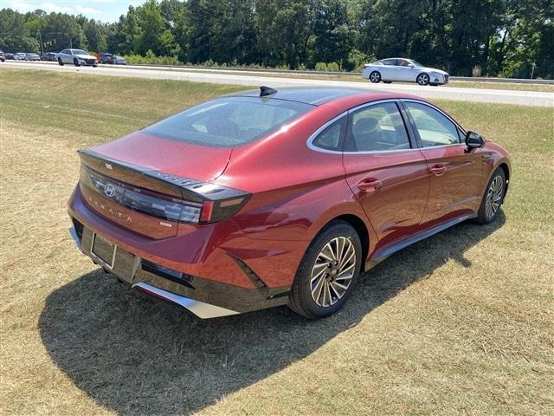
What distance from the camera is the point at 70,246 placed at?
465cm

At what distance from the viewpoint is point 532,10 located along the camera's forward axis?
40000 millimetres

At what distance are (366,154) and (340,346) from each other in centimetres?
143

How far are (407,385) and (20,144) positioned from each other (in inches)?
348

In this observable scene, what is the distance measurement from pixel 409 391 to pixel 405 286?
52.3 inches

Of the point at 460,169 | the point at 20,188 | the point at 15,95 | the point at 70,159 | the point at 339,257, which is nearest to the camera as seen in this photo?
the point at 339,257

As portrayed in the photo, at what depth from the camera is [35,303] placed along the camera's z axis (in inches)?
144

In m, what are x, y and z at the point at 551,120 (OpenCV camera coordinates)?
(6.39, -2.04, 10.85)

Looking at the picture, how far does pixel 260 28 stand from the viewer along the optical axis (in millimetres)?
62531

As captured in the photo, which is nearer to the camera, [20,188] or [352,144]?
[352,144]

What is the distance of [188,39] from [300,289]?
264 ft

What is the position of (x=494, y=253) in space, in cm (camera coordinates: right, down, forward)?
(217, 45, 465)

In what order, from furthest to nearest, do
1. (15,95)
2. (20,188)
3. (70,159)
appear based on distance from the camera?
(15,95)
(70,159)
(20,188)

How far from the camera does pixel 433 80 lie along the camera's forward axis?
76.4 ft

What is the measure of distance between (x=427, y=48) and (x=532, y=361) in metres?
49.8

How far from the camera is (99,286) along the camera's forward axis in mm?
3920

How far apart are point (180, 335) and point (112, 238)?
33.2 inches

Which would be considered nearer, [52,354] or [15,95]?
[52,354]

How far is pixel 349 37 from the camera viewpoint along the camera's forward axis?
58125mm

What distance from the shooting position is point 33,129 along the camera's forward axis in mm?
11086

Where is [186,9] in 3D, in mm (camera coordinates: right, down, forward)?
(-15063, -32936, 77688)

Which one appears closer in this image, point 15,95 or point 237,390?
point 237,390

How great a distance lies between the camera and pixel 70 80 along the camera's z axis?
2494cm
